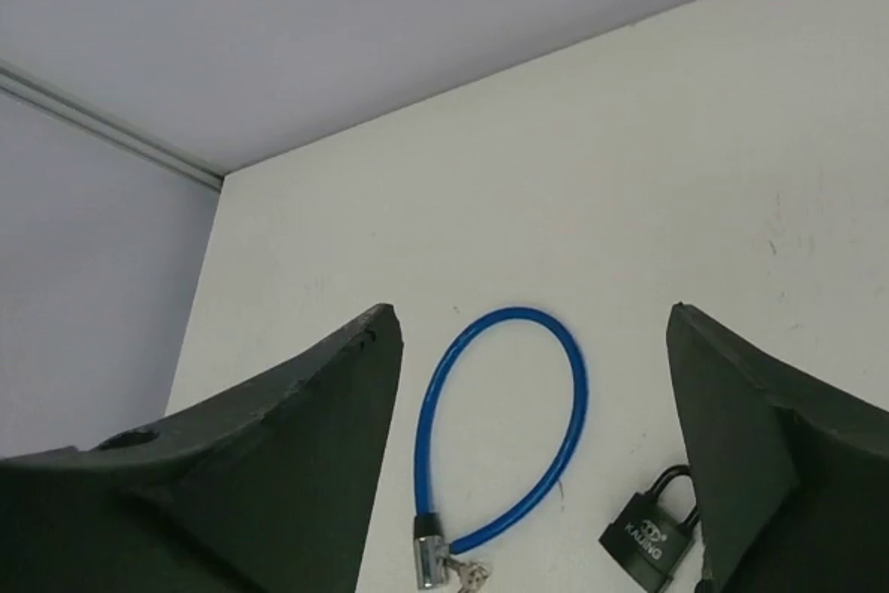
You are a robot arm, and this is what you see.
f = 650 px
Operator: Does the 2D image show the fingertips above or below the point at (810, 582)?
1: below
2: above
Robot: 2
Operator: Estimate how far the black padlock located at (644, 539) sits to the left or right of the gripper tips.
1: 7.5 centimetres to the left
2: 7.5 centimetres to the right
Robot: 2
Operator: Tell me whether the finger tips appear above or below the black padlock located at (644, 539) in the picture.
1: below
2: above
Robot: 2
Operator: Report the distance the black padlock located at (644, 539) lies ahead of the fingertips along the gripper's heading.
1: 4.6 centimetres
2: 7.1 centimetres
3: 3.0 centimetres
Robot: 1
